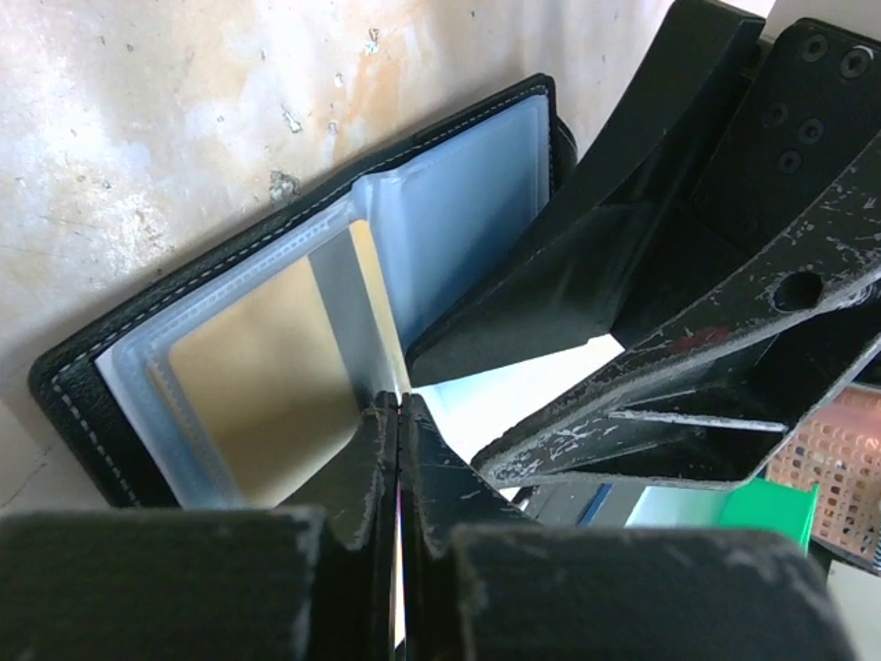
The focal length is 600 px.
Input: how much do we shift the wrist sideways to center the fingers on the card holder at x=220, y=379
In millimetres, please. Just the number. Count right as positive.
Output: -35
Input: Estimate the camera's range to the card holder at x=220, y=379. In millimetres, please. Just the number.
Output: 118
